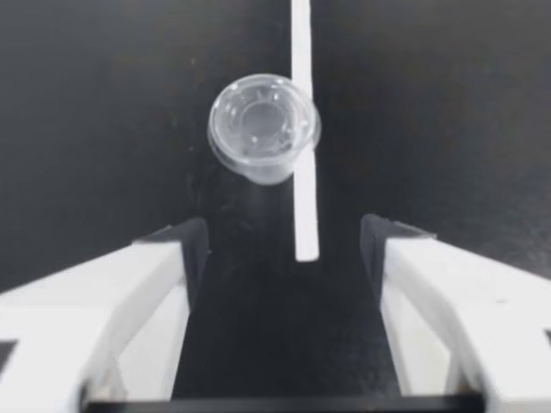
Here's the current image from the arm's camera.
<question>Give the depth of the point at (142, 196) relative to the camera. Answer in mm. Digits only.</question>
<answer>241</answer>
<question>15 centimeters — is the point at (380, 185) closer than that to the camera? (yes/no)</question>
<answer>no</answer>
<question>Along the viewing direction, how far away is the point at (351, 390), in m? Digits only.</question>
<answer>0.206</answer>
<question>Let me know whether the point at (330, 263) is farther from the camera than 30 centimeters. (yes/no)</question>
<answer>no</answer>
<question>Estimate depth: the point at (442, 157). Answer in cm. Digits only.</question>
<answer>24.3</answer>
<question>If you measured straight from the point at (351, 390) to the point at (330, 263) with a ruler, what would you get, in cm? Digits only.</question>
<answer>5.0</answer>
